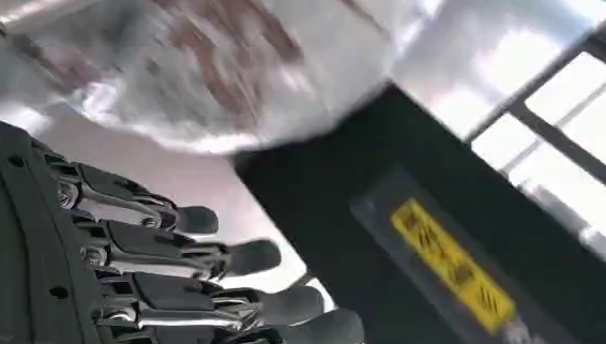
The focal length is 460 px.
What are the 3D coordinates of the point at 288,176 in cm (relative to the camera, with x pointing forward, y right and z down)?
(38.3, -1.3, 0.3)

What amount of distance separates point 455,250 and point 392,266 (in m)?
0.043

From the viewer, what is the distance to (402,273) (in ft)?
1.077

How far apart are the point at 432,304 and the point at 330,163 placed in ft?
0.418

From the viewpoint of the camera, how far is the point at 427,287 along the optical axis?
32.0 cm

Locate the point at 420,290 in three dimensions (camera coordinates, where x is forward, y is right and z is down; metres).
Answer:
(0.321, 0.077, 0.079)

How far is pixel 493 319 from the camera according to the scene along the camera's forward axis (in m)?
0.302

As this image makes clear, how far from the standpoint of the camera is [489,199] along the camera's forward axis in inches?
12.98

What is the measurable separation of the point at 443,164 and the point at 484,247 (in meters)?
0.065

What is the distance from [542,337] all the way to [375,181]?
14.3 centimetres

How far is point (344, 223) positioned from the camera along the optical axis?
1.161 feet

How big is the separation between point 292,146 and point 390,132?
80 millimetres

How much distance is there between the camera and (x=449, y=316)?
310mm

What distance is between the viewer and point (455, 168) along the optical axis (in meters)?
0.344

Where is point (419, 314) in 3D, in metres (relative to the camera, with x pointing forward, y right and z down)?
(0.316, 0.075, 0.093)

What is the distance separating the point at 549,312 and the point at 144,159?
0.275 meters

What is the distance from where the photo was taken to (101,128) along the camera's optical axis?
0.892 feet

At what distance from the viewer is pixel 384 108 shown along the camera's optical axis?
14.92 inches
